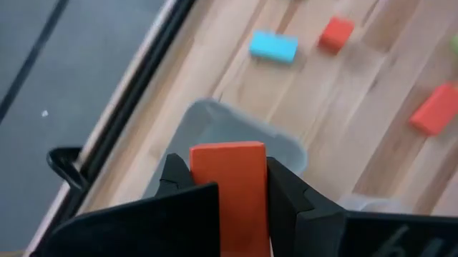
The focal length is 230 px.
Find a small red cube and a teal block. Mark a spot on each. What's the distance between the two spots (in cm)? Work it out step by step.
Small red cube: pixel (338, 31), depth ~ 28.1 cm
Teal block: pixel (273, 46), depth ~ 30.8 cm
Offset in the image plane ~ 7.5 cm
Depth offset = 30.8 - 28.1 = 2.7 cm
Total distance = sqrt(offset in the image plane**2 + depth offset**2) = sqrt(7.5**2 + 2.7**2) = 8.0 cm
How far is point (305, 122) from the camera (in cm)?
30.8
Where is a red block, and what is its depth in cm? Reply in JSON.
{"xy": [434, 114], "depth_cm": 26.7}
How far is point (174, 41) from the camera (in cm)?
34.6
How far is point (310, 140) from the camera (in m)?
0.30
